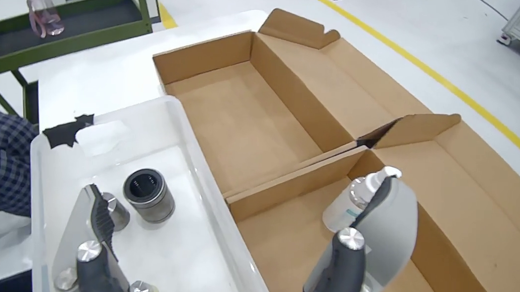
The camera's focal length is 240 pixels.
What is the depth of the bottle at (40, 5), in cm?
85.8
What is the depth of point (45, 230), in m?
0.247
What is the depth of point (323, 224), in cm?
33.0
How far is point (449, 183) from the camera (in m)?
0.326
